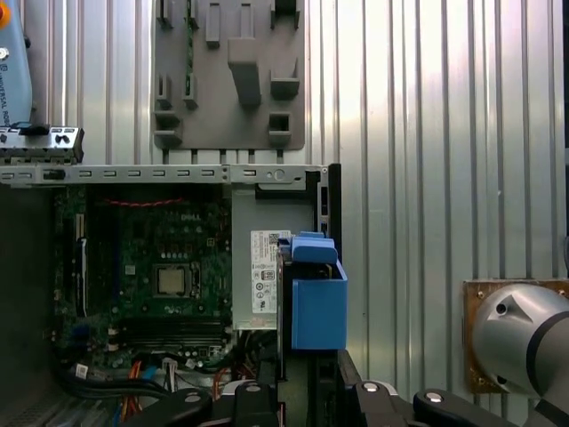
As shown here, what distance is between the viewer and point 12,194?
15.26 inches

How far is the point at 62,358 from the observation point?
0.449m

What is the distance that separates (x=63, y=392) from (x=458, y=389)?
1.740 feet

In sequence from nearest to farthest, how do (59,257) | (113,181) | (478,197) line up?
(113,181) < (59,257) < (478,197)

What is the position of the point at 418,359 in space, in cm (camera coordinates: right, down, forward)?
(19.0, 20.2, 49.6)

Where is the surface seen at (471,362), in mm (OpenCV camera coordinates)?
(262, 203, 488)

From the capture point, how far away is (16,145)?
349 mm

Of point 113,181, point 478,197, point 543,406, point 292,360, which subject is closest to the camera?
point 292,360

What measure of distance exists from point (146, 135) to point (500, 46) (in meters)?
0.527

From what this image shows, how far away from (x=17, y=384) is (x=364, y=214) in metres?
0.469

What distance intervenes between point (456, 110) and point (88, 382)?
1.936 ft

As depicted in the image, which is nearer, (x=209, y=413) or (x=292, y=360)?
(x=209, y=413)

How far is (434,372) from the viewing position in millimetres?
496

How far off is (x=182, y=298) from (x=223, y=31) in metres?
0.368

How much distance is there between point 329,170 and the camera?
324mm

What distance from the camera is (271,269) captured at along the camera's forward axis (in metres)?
0.332

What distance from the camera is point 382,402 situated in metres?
0.099

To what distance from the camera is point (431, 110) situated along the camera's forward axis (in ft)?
1.649

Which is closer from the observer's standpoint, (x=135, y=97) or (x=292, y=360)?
(x=292, y=360)

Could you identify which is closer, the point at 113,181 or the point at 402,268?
the point at 113,181

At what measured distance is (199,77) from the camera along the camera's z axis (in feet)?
1.583

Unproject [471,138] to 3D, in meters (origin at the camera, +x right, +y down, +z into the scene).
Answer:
(0.270, -0.115, 0.504)

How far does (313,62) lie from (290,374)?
0.463 m
